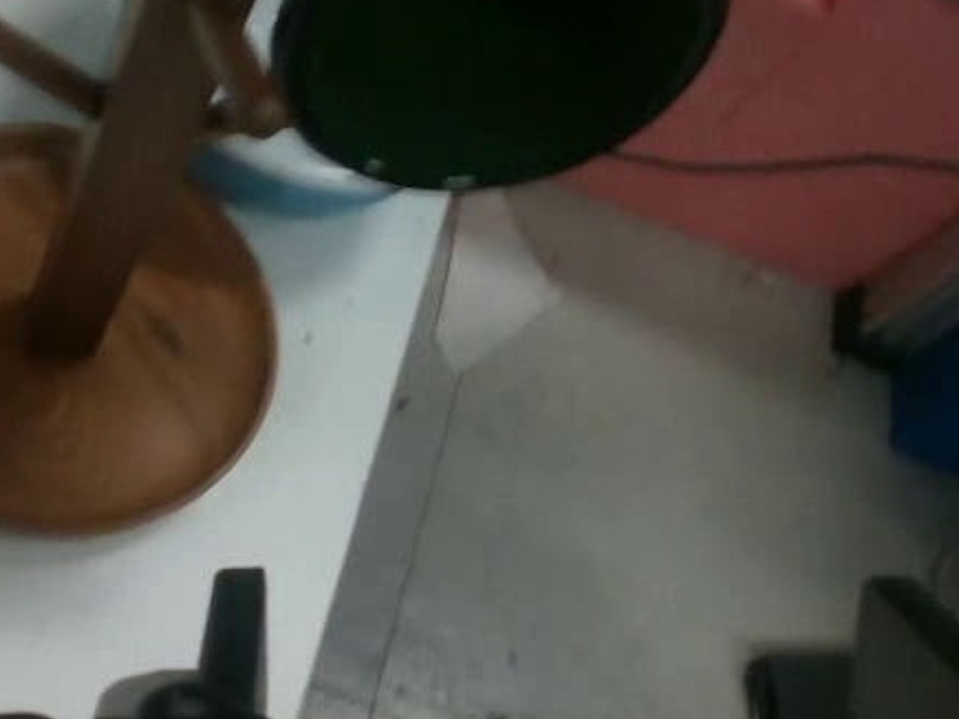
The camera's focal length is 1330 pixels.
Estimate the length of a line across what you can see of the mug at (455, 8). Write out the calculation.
Physical size ~ 8.6 cm
Endpoints: (283, 8), (726, 8)
Size in the image = 726 - 283 = 443 px
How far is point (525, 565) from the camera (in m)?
1.157
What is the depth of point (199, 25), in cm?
26.4
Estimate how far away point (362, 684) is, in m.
1.060
